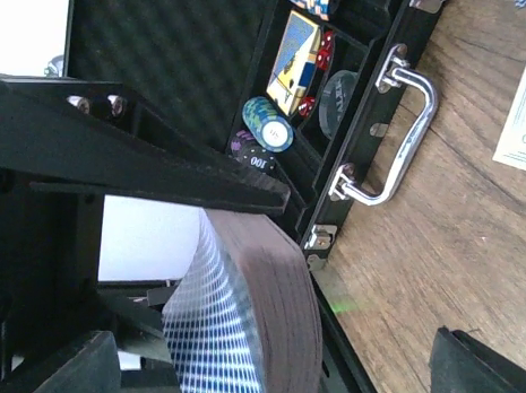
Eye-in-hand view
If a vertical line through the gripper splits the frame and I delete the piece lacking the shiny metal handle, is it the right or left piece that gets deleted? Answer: Left.
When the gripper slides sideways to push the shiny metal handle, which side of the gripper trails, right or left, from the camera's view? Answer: Left.
